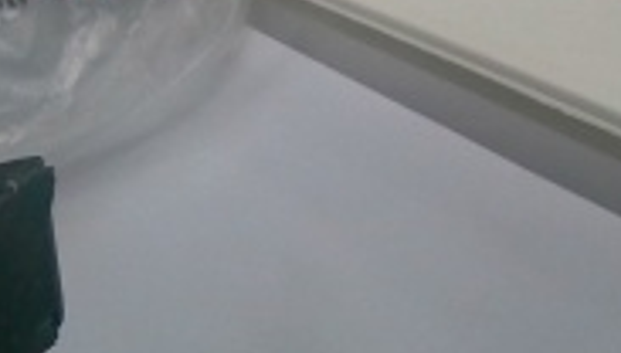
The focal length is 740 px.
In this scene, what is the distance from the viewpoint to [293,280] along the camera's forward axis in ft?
0.70

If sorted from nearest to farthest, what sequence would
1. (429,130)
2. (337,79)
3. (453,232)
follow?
(453,232)
(429,130)
(337,79)

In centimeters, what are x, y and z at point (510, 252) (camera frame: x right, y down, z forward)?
(5.7, 2.2, 20.9)

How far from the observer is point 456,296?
202mm

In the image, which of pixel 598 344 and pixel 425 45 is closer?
pixel 598 344

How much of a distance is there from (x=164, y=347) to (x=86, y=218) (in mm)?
56

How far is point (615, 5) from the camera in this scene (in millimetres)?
277

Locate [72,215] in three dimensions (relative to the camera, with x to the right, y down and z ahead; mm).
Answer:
(-74, 12, 237)

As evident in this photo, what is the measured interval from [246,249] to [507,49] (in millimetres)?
124

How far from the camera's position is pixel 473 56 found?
22.3 centimetres

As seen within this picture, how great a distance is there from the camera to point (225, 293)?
0.695 feet

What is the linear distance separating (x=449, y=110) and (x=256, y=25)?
0.10 meters

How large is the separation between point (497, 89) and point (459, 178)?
0.098 feet

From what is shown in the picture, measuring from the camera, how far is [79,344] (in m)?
0.20

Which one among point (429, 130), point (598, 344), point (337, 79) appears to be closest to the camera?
point (598, 344)

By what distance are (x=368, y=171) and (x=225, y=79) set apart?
0.240ft

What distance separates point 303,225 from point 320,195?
12 mm

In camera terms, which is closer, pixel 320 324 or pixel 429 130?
pixel 320 324

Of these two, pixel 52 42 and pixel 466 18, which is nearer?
pixel 52 42

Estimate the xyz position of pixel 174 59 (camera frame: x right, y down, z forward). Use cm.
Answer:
(-4.5, -4.0, 25.0)

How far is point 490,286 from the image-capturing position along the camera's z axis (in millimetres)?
202

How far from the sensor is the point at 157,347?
0.664 feet

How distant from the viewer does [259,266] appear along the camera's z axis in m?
0.22
